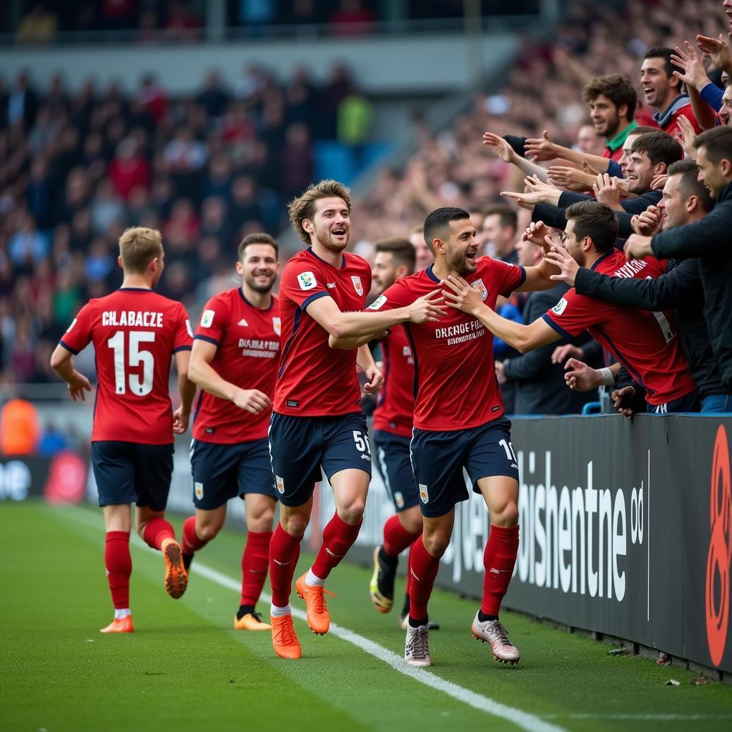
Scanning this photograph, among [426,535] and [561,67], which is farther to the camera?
[561,67]

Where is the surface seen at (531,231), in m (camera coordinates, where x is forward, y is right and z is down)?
(15.31, 0.91, -0.74)

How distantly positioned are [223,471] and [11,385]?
113ft

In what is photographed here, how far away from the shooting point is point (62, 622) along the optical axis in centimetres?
1912

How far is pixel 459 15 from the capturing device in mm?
62719

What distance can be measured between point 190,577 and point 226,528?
14432mm

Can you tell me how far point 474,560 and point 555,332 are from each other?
7206mm

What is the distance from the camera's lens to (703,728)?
1091 centimetres

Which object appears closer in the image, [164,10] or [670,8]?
[670,8]

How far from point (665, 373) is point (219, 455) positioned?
499 centimetres

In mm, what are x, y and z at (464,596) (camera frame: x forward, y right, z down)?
(22453, 792, 1858)

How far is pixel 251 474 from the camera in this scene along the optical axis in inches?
736

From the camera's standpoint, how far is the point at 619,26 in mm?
43219

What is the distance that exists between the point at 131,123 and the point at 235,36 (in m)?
5.07

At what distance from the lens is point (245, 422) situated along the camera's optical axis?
62.2 ft

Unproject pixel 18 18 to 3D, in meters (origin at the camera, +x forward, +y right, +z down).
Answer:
(68.25, -8.50, -8.52)

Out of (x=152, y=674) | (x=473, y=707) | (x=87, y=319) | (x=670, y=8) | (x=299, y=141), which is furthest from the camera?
(x=299, y=141)

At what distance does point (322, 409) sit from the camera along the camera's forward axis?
15.4 meters

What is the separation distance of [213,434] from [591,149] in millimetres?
3841

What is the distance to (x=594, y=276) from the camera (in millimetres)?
14109

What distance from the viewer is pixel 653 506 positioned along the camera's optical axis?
1488 cm

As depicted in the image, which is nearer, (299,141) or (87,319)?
(87,319)

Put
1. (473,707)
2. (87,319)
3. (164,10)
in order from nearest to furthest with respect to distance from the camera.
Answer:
1. (473,707)
2. (87,319)
3. (164,10)
